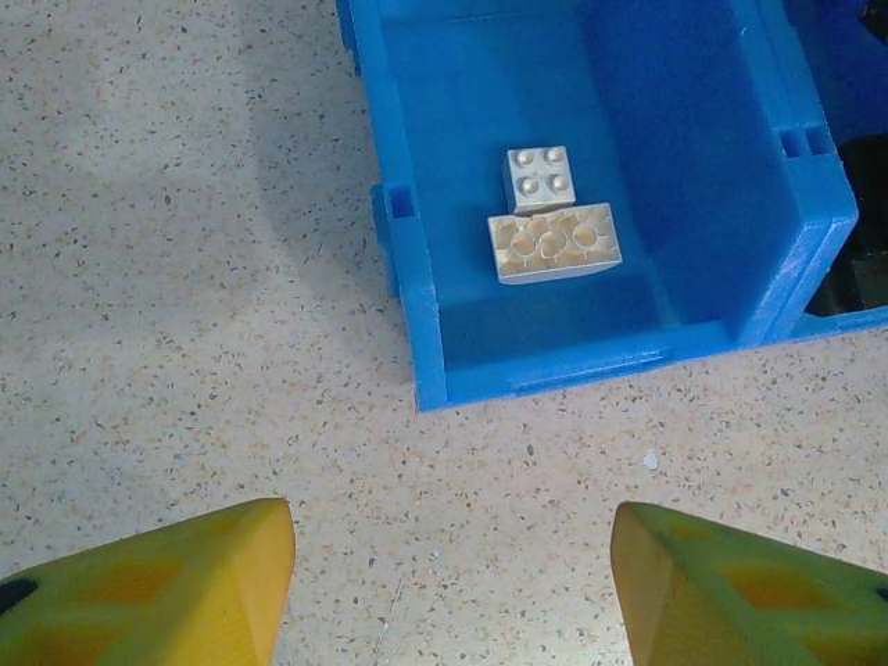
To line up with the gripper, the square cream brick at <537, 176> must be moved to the left in this image.
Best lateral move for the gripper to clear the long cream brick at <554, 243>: left.
